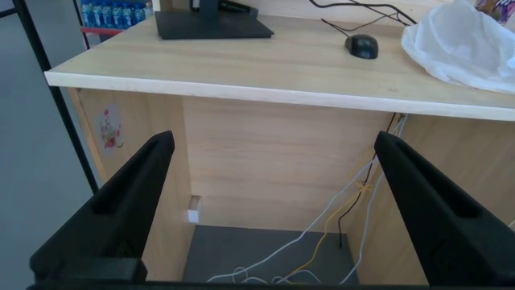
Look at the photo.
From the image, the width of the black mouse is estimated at 5.5 cm.
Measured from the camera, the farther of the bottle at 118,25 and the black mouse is the bottle.
